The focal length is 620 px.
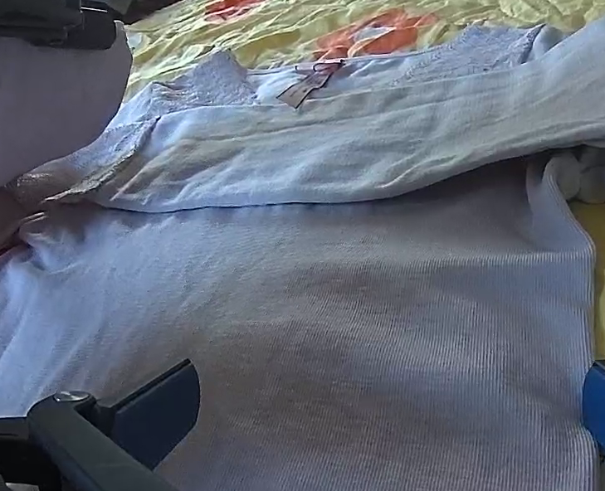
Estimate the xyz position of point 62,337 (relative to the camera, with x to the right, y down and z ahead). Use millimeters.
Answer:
(-98, 37, 237)

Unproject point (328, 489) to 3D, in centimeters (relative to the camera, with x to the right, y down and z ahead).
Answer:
(0.5, 5.9, 14.2)

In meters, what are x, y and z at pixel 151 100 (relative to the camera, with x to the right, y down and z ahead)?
(-0.108, -0.100, 0.420)

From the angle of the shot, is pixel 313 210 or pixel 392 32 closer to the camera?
pixel 313 210

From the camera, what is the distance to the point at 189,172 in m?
0.315

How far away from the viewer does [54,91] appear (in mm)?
251

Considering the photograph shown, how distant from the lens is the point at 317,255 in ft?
0.736

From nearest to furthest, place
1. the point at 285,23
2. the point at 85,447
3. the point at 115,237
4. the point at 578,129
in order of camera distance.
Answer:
1. the point at 85,447
2. the point at 578,129
3. the point at 115,237
4. the point at 285,23

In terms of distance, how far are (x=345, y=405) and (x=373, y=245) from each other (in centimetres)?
7.2

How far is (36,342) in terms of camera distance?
0.791 feet

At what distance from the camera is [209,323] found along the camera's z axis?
210 mm

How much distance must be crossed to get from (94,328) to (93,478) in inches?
6.81

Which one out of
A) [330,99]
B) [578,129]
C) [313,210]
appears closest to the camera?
[578,129]

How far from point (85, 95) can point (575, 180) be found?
0.209 meters

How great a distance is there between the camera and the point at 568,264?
6.80 inches

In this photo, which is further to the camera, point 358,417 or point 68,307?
point 68,307

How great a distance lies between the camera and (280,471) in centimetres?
15.1

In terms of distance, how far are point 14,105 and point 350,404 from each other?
0.189 meters

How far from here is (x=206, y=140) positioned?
1.117 feet

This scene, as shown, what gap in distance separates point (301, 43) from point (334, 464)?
15.75 inches

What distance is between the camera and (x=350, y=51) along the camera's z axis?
0.423 metres

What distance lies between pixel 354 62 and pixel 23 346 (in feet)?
0.879

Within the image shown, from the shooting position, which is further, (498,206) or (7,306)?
(7,306)
